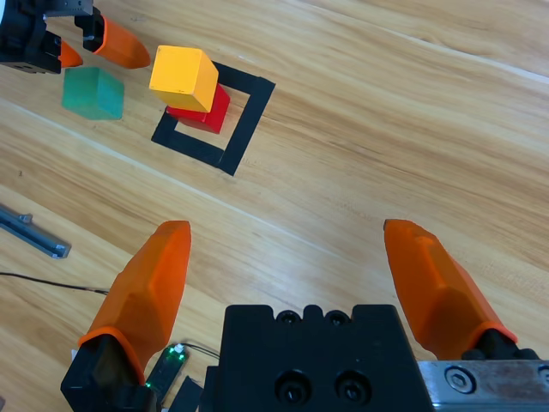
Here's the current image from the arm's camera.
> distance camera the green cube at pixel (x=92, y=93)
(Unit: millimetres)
Roughly 329 millimetres.
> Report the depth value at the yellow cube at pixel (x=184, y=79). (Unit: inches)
Roughly 10.5 inches.
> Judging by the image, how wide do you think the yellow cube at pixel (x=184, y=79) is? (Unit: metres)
Roughly 0.053 metres.
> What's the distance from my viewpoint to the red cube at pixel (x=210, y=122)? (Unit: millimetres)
Roughly 318 millimetres.
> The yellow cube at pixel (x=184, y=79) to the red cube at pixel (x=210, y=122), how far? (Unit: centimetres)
Roughly 5.7 centimetres.
